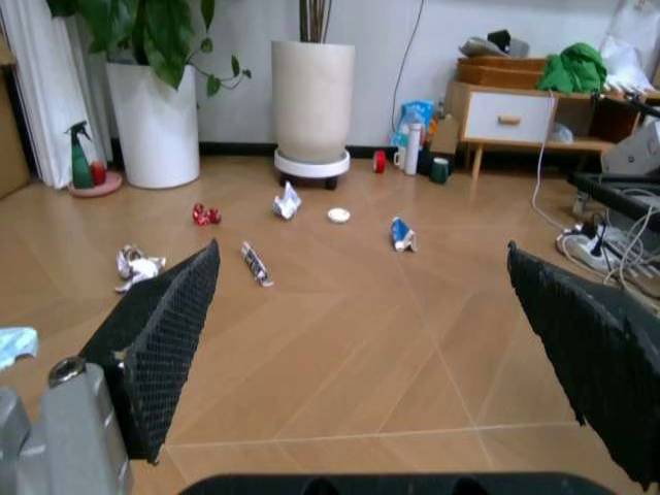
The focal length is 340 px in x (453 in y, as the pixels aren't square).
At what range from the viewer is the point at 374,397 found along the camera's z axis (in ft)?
2.369

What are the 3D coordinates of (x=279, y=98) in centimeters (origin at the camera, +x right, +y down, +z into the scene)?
(-21.5, -53.2, 155.0)

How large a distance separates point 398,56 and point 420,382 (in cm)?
163.0

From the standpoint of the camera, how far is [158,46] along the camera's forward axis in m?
1.333

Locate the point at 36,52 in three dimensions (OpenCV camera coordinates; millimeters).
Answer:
(-1190, -609, 1345)

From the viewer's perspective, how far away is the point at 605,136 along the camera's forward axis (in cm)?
200.9

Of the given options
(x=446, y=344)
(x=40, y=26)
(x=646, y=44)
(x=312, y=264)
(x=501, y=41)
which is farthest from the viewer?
(x=646, y=44)

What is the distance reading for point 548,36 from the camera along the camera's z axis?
78.67 inches

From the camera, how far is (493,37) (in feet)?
5.815

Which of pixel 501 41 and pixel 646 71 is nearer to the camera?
pixel 501 41

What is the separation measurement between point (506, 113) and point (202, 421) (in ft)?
6.129

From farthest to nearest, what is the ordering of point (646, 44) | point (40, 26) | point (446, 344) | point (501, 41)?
point (646, 44) → point (501, 41) → point (40, 26) → point (446, 344)

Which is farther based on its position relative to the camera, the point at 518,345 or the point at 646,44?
the point at 646,44

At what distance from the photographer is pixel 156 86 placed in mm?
1423

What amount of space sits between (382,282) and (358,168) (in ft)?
3.283

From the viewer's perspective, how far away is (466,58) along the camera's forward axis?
1.882m

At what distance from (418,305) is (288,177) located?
936 millimetres

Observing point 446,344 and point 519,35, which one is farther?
point 519,35

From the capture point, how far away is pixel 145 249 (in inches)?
45.18

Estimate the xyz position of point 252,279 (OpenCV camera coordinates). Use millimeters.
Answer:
(-230, 71, 1035)

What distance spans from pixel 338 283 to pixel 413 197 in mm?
759

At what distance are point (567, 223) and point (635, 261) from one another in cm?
33.5

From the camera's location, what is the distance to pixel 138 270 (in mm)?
963
